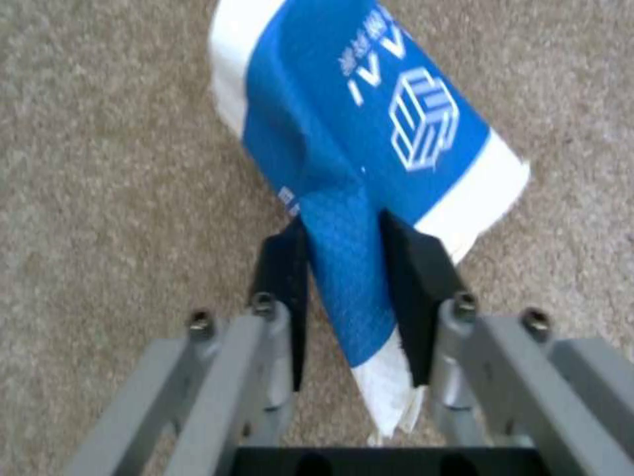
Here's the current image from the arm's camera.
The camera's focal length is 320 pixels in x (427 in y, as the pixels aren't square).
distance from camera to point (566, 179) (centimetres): 18
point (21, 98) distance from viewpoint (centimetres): 17
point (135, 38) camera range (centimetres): 18
